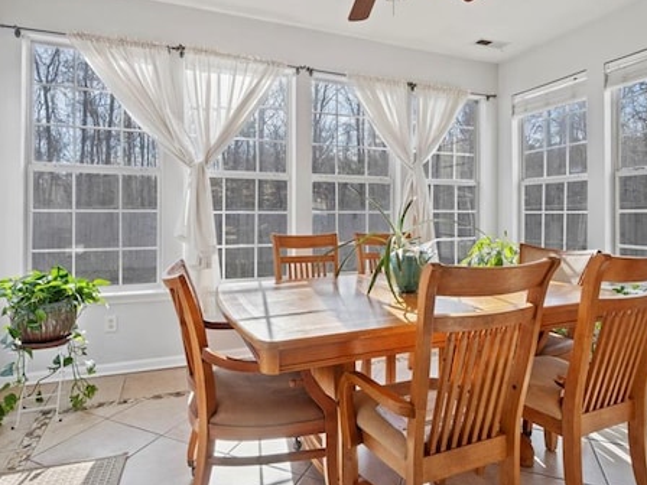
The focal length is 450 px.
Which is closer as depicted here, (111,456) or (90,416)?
(111,456)

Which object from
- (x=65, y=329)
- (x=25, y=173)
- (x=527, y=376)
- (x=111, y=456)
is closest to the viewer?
(x=527, y=376)

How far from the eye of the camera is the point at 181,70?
10.9 ft

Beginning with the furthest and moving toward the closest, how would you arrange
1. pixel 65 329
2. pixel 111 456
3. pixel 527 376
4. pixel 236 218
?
1. pixel 236 218
2. pixel 65 329
3. pixel 111 456
4. pixel 527 376

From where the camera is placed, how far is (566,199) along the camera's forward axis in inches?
156

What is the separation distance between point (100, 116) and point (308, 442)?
270cm

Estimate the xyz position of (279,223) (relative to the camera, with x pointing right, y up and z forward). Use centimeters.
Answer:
(-37, 17, 384)

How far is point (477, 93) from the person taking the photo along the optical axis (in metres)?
4.45

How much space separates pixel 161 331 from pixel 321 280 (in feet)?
5.09

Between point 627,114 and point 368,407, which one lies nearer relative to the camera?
point 368,407

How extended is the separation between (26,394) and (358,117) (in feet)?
10.7

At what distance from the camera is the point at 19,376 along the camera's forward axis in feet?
8.92

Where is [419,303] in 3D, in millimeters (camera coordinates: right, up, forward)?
(271, -171, 1256)

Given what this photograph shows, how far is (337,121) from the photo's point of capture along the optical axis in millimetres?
3991

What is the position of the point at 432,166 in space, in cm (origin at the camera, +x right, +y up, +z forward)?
(110, 76, 440)

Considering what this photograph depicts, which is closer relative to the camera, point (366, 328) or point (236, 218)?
point (366, 328)

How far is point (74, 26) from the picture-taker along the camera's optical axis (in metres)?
3.11

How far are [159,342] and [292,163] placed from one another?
1.77 metres

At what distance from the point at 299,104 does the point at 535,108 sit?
7.42 ft

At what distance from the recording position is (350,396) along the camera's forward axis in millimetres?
1647

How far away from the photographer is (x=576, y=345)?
1.54 metres

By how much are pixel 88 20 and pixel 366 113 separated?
225 centimetres

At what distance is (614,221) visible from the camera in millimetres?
3554
